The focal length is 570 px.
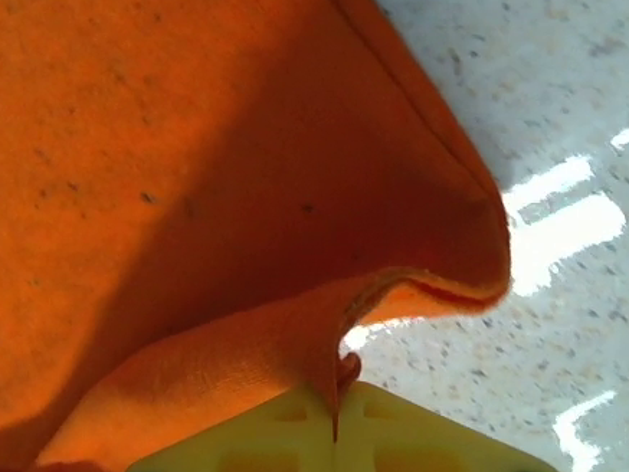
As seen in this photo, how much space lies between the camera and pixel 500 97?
138 mm

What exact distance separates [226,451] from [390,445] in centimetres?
2.1

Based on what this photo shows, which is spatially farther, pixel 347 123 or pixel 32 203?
pixel 32 203

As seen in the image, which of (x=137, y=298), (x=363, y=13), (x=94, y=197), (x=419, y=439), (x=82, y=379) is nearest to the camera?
(x=419, y=439)

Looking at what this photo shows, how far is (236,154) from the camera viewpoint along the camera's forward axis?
169mm

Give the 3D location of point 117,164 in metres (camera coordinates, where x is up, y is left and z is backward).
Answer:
(0.023, 0.064, -0.184)

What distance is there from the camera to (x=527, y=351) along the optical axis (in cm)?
18.1

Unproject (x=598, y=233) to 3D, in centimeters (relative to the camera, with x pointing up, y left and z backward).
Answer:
(0.1, -7.7, -15.1)

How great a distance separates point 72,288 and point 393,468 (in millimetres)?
187

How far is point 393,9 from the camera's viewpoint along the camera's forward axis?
13.3cm

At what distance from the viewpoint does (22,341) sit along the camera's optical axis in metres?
0.26

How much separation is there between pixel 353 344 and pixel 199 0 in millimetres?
123

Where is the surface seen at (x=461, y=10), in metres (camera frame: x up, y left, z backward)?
(0.053, -0.035, -0.129)

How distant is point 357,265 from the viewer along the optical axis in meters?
0.18

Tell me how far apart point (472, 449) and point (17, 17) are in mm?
169

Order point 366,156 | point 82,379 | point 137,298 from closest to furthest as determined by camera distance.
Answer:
point 366,156 → point 137,298 → point 82,379

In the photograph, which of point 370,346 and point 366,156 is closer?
point 366,156

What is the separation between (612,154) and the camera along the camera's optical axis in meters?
0.14

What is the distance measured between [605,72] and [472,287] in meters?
0.06

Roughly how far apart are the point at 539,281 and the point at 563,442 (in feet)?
0.23

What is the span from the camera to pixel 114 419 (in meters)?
0.21

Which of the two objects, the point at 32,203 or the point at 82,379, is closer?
the point at 32,203

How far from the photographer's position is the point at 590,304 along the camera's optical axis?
0.539 ft
